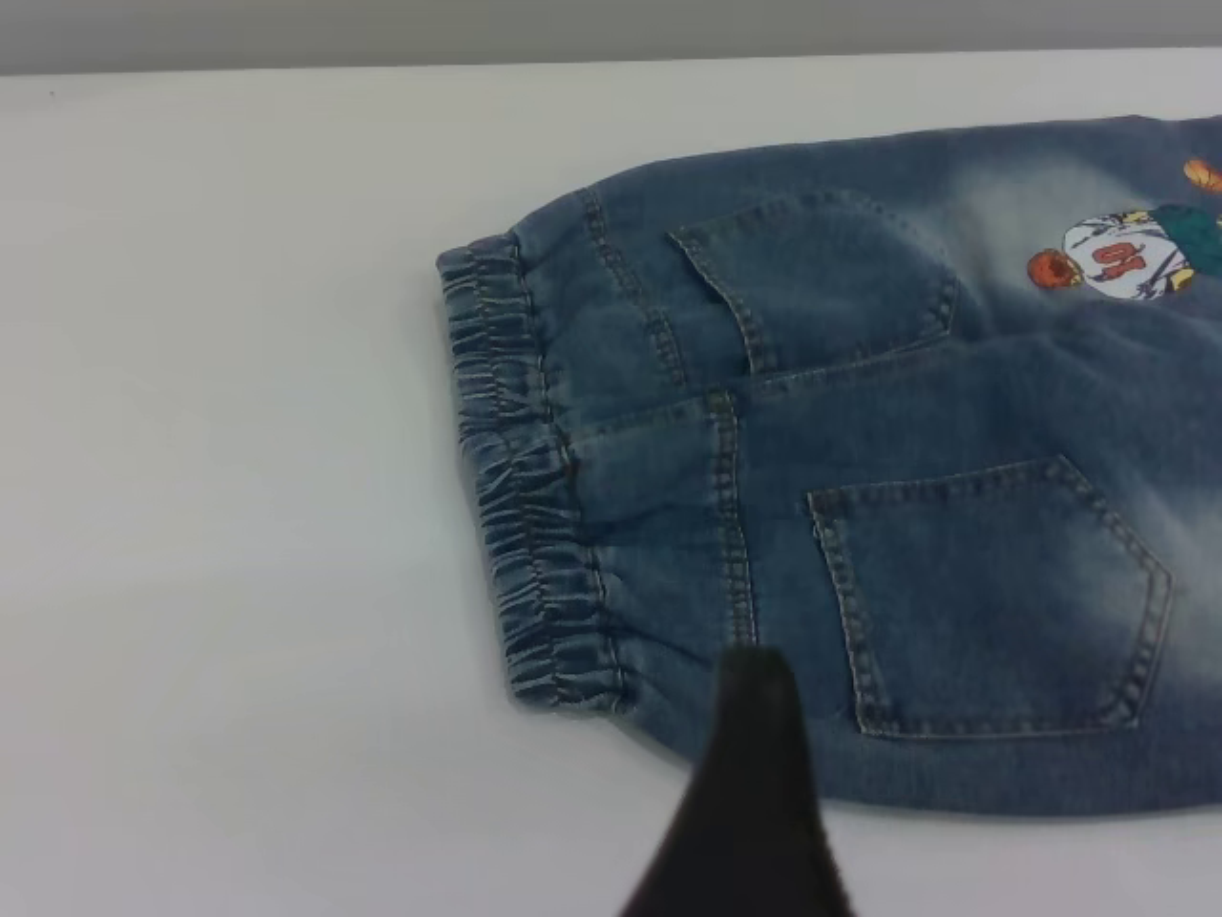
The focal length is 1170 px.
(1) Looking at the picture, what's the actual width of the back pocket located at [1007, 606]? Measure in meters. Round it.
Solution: My estimate is 0.13 metres.
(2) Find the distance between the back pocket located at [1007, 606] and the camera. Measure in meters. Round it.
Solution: Maybe 0.46 metres.
